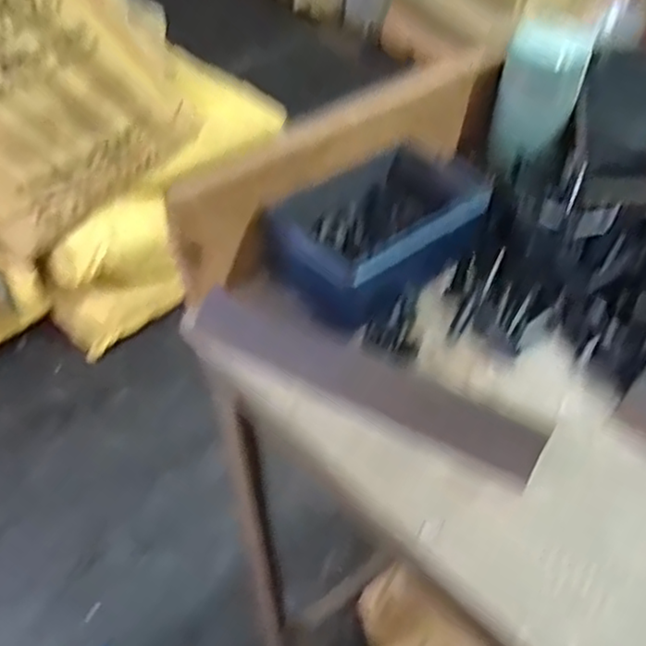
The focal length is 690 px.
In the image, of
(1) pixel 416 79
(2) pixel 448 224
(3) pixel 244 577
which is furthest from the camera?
(3) pixel 244 577

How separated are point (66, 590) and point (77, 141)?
0.853m

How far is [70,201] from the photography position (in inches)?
56.72

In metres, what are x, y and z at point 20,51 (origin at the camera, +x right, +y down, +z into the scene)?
(-0.526, -0.473, 1.202)

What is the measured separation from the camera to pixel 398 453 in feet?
1.378

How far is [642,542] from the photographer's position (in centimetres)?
37.2

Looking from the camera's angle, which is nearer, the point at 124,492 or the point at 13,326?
the point at 124,492

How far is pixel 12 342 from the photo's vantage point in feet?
5.233

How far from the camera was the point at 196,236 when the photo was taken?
471 mm

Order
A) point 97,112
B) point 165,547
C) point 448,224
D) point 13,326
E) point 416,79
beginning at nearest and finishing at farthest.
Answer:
1. point 448,224
2. point 416,79
3. point 165,547
4. point 97,112
5. point 13,326

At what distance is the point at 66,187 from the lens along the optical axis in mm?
1419

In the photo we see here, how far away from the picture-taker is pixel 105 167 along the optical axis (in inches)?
57.25

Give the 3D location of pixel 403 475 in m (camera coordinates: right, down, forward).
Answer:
(0.047, 0.090, 0.407)

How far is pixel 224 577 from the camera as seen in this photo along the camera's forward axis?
3.642 feet

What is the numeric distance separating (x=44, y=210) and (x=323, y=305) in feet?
3.628

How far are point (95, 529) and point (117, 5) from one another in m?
1.161

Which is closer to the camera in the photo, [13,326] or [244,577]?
[244,577]

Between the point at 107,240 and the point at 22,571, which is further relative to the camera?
the point at 107,240

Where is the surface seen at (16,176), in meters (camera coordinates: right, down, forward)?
(-0.597, -0.285, 1.343)

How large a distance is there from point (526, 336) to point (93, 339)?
4.199 feet

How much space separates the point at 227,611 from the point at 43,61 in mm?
1001

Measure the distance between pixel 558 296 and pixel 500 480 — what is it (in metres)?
0.150

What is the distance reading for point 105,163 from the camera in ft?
4.766
